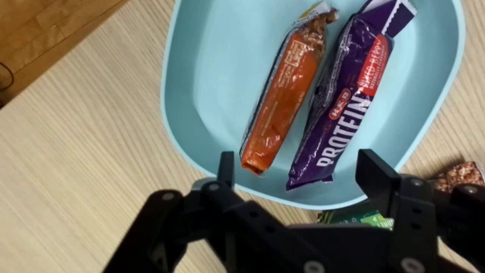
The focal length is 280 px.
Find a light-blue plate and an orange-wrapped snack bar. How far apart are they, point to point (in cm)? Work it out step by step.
Light-blue plate: pixel (223, 64), depth ≈ 22.1 cm
Orange-wrapped snack bar: pixel (282, 102), depth ≈ 17.9 cm
Difference across the image ≈ 5.4 cm
Depth difference = 22.1 - 17.9 = 4.2 cm
Distance = √(difference across the image² + depth difference²) = √(5.4² + 4.2²) = 6.8 cm
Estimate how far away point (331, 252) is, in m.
0.083
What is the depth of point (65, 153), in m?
0.279
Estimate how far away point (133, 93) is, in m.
0.244
